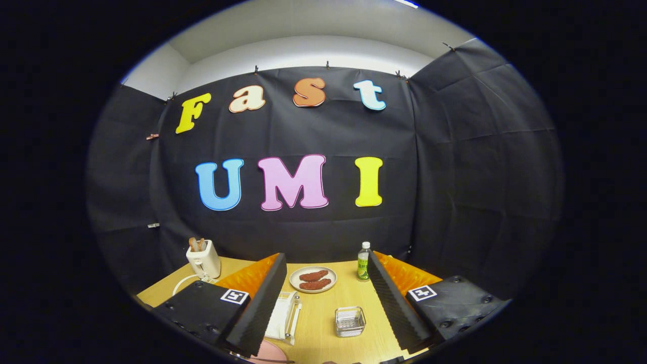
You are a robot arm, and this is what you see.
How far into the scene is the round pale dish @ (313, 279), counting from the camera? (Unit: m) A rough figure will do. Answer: Close to 0.59 metres.
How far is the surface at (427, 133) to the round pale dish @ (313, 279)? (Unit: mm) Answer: Best guess: 1083 millimetres.
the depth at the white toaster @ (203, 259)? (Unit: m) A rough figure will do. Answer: Depth: 0.49 metres.
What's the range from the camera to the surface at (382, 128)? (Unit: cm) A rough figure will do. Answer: About 88 centimetres.
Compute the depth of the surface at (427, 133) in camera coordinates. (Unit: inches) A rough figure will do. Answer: 33 inches, roughly.
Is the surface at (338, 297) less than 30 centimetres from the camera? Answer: No
